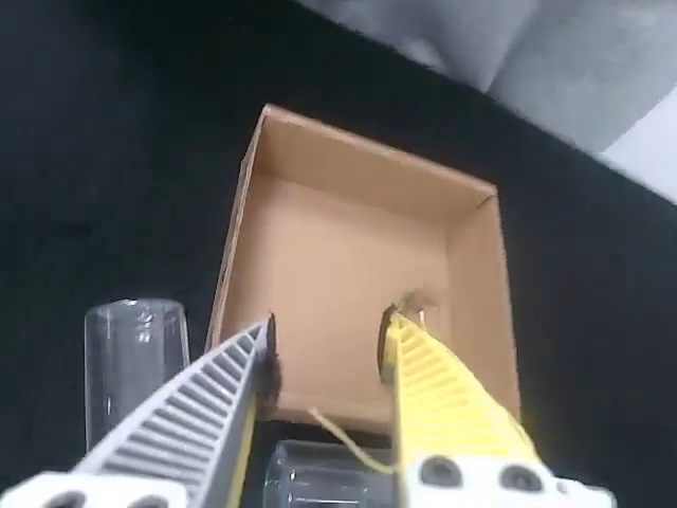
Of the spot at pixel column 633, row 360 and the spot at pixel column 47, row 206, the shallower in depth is the spot at pixel column 47, row 206.
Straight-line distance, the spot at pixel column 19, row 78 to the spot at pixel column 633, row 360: 17.7 inches.
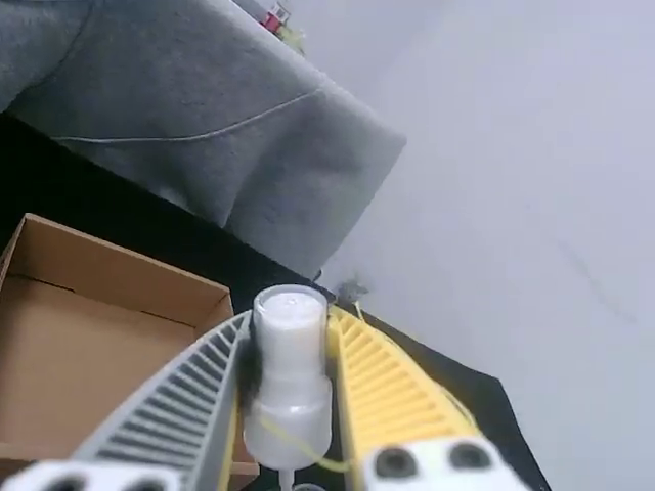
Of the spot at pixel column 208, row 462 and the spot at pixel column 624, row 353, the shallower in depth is the spot at pixel column 208, row 462.
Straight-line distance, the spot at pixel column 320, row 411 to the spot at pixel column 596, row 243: 34.8 inches.
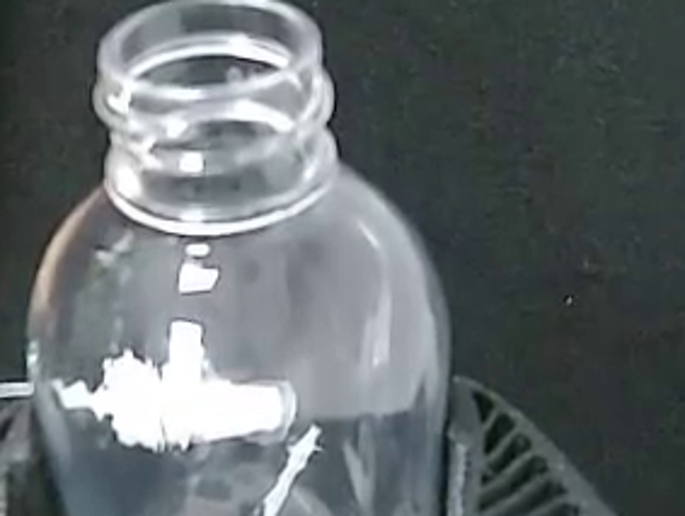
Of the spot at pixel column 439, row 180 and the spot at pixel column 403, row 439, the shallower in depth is the spot at pixel column 403, row 439.
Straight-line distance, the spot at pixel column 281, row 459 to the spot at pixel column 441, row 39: 9.0 inches.
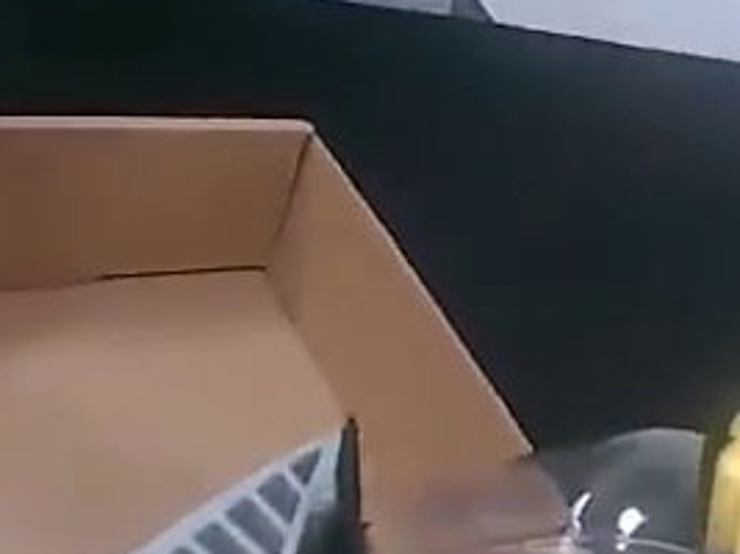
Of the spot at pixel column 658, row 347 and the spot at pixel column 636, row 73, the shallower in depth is the spot at pixel column 658, row 347.
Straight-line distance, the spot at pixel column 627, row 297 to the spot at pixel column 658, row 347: 0.9 inches.
